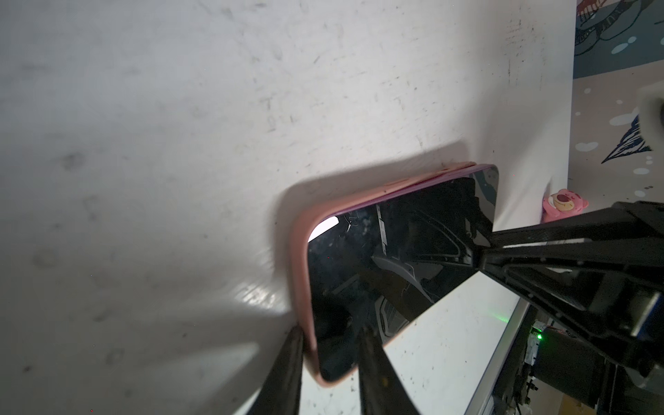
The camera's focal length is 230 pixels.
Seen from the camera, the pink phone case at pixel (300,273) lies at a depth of 8.6cm.
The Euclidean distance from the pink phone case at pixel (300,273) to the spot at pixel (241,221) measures 2.8cm.
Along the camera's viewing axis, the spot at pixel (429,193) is 11.8cm out.
